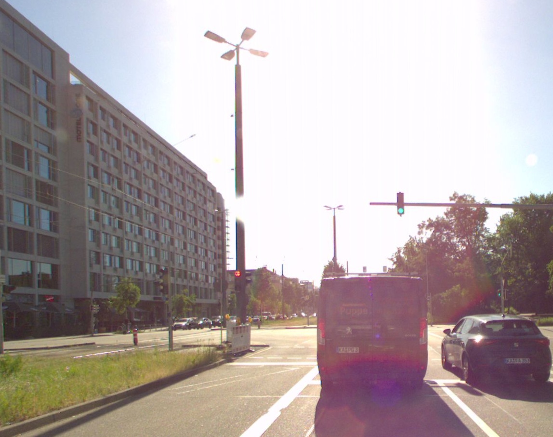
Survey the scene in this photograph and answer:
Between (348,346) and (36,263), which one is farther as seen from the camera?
(36,263)

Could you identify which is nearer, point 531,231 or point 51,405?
point 51,405

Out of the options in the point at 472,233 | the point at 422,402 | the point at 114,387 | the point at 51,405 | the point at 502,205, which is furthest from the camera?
the point at 472,233

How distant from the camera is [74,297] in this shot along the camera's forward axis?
2525 inches

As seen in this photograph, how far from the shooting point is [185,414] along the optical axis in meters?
6.97

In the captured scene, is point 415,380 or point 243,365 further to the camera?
point 243,365

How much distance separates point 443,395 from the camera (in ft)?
24.7

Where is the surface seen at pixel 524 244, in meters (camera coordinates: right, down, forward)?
(38.40, 3.34, 66.97)

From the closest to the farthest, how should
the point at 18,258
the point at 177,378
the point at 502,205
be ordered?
the point at 177,378 → the point at 502,205 → the point at 18,258

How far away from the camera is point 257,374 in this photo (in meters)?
11.5

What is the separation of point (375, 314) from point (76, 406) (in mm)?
4951

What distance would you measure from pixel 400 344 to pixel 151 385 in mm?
5213

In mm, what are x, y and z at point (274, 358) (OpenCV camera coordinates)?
(-17, 4595, 15424)

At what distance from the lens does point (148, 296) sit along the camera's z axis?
3133 inches

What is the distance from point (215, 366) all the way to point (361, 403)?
7171mm

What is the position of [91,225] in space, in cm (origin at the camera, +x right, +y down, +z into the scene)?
(-2297, 149, 6729)

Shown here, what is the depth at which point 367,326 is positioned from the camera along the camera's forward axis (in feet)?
26.1

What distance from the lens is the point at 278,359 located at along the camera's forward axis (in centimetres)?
1502

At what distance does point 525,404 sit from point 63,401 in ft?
24.4

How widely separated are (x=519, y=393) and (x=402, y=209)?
10672 mm

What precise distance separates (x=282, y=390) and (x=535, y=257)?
2759 inches

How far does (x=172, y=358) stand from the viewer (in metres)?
13.2

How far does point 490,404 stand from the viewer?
645 centimetres
